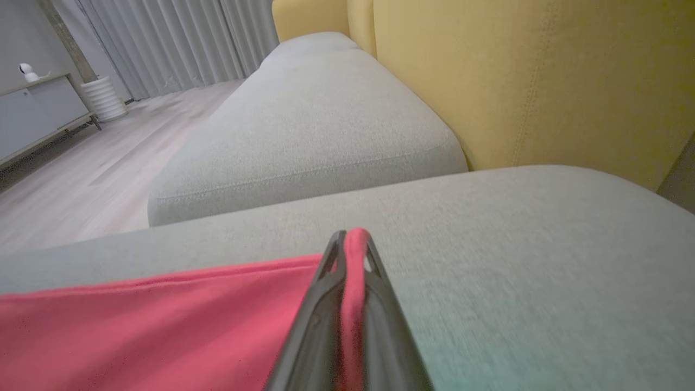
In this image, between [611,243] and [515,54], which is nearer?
[611,243]

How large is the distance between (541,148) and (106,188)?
1.744 metres

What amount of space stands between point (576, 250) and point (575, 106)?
24.0 cm

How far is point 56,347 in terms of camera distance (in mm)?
158

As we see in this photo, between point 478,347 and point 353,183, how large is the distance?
303 millimetres

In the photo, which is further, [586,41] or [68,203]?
[68,203]

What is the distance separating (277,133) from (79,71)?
3.181 meters

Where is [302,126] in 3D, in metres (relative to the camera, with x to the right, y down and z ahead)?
(-0.082, -0.161, 0.474)

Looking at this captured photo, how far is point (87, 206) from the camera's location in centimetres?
118.4

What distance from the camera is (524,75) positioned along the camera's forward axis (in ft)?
1.052

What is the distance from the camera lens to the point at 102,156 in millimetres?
1707

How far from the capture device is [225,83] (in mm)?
3041

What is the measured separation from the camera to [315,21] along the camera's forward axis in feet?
7.025

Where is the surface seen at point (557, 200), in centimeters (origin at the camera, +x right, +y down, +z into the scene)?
(18.3, -1.5, 22.9)

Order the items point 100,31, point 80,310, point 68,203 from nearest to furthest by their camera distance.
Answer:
point 80,310, point 68,203, point 100,31

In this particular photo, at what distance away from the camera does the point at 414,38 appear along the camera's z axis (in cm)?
64.4

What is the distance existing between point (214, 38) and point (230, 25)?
0.740 feet

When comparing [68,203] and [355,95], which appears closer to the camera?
[355,95]

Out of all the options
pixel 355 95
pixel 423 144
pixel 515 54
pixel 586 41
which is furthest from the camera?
pixel 355 95

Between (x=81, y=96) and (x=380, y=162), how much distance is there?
301.1 cm

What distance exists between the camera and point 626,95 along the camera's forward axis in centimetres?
30.4

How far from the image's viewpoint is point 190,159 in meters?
0.460

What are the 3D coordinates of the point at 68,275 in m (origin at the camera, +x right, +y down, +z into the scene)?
(-0.251, 0.052, 0.230)
